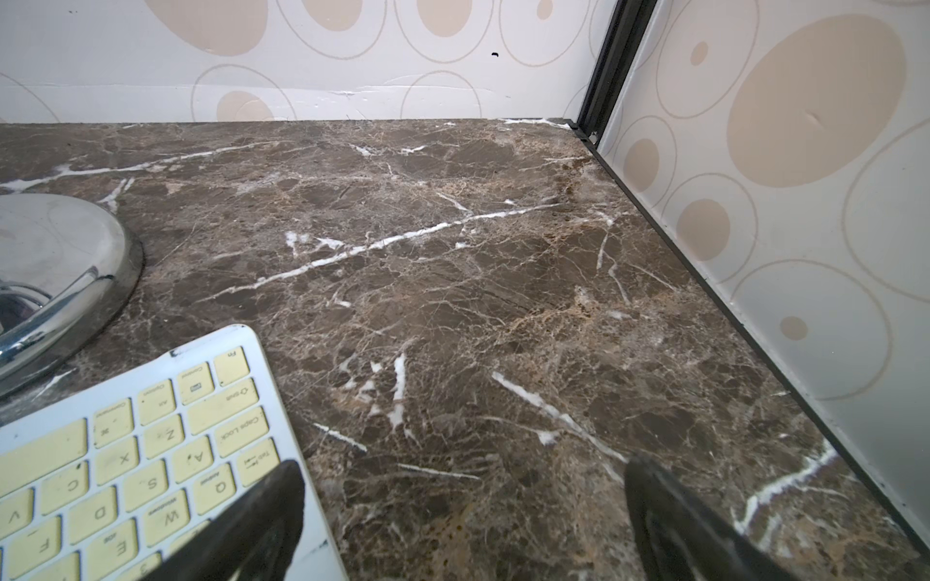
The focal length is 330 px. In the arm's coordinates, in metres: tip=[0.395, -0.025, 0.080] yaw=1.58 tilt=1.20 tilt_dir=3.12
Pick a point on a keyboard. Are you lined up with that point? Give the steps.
Keyboard: at (124, 465)
Spot straight below the gripper: (452, 518)
Gap right in the picture ≈ -0.144 m
Gap up in the picture ≈ 0.013 m
Picture right, in the arm's axes = (cos(yaw), sin(yaw)) = (cos(1.58), sin(1.58)) = (-0.009, 1.000)
Picture up, in the arm's axes = (-sin(yaw), cos(yaw)) = (-1.000, -0.009)
Move = gap right × picture right + gap up × picture up = -0.144 × (-0.009, 1.000) + 0.013 × (-1.000, -0.009) = (-0.012, -0.144) m
Goal = tip + move = (0.395, -0.025) + (-0.012, -0.144) = (0.383, -0.169) m
Distance to move = √((-0.012)² + (-0.144)²) = 0.144 m
Lined up (within 0.02 m)? 0.144 ≥ 0.02, so no
